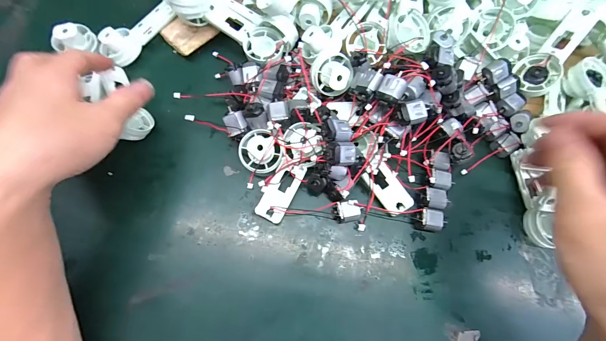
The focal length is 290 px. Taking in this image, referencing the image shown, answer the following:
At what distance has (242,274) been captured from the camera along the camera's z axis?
258mm

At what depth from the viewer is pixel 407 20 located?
0.278 meters

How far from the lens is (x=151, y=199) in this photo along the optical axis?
27.5 cm

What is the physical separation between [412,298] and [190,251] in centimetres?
20.0

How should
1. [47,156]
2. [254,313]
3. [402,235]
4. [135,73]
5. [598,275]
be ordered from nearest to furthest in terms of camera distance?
[598,275], [47,156], [254,313], [402,235], [135,73]

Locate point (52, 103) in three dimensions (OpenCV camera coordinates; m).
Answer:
(-0.157, -0.042, 0.184)

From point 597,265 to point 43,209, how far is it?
0.310 metres

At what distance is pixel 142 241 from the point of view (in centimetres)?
26.1

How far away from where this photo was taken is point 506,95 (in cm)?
29.4

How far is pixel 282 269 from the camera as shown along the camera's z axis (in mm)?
260

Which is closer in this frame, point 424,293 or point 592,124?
point 592,124

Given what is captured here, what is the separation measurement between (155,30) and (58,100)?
0.174 meters

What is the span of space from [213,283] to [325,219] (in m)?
0.114

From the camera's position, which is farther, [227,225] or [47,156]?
[227,225]

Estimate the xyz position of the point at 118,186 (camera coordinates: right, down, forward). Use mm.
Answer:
(-174, 15, 276)

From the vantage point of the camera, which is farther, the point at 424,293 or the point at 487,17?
the point at 487,17

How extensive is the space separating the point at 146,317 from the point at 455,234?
0.280 metres

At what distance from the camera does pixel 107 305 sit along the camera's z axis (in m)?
0.243

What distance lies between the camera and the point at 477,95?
0.297 m

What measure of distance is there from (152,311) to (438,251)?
0.254m

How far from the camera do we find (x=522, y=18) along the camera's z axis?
1.003ft

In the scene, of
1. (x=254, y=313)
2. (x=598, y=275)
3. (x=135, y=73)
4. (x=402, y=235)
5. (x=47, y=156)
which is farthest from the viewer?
(x=135, y=73)

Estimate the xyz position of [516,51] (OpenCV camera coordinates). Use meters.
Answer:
(0.222, -0.123, 0.305)
